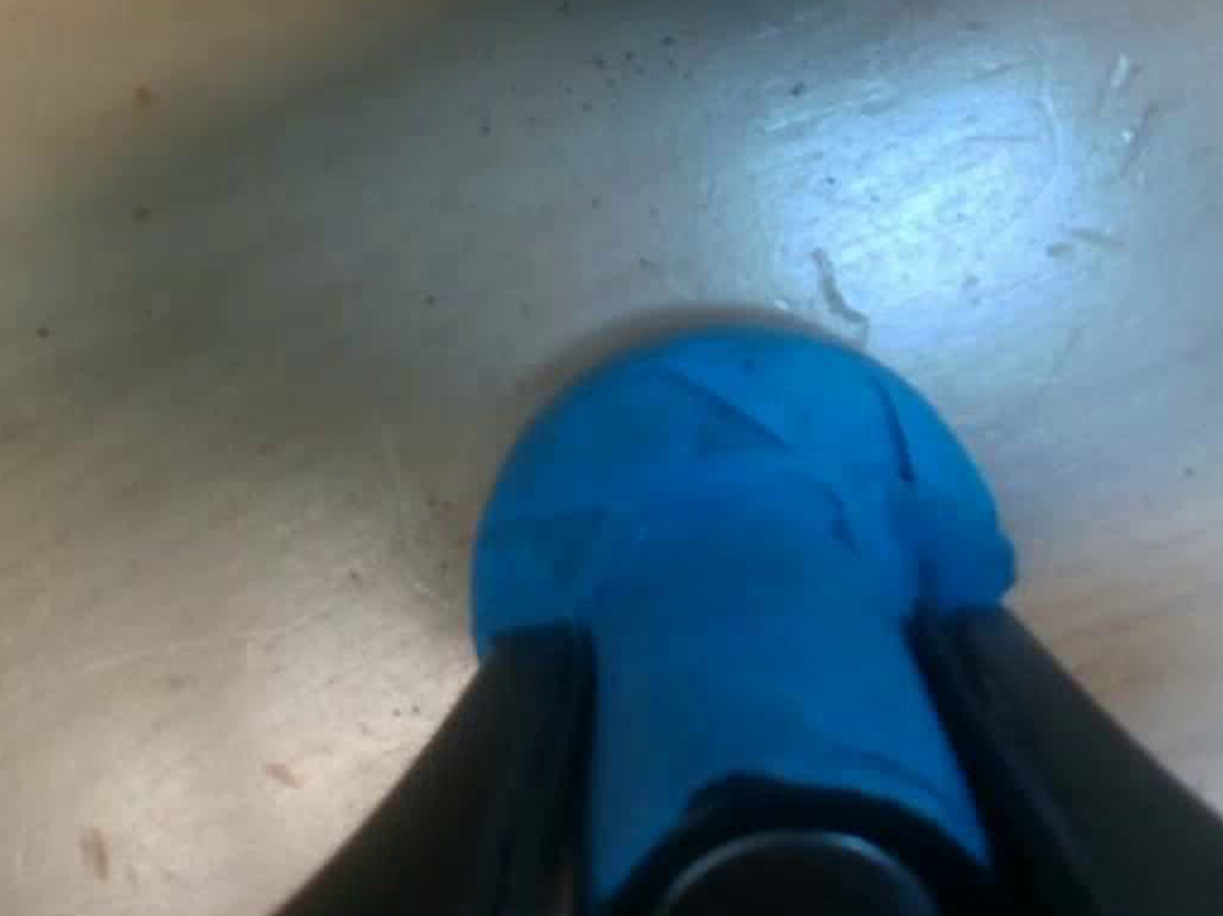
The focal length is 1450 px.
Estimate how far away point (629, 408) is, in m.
0.13
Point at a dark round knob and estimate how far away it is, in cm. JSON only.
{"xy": [794, 890], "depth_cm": 8.2}
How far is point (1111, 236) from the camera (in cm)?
14.1
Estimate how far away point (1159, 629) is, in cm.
15.1
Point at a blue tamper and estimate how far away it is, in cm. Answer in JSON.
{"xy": [732, 509], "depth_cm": 11.5}
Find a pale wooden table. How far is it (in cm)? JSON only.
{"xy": [262, 272], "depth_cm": 13.6}
